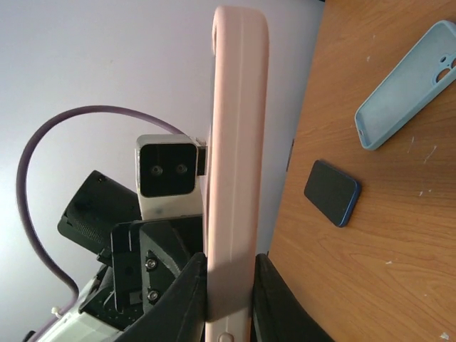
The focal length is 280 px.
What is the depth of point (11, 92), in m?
0.61
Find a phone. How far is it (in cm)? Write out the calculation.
Location: (333, 192)
Edges: (320, 211), (342, 172)
Size in the image = sqrt((342 - 320)^2 + (211 - 172)^2) = 45 px
Actual size: about 7.2 cm
Depth = focal length * actual size / size in the image = 280 * 7.2 / 45 = 44.8 cm
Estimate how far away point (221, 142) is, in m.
0.07
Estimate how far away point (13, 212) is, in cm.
62.9
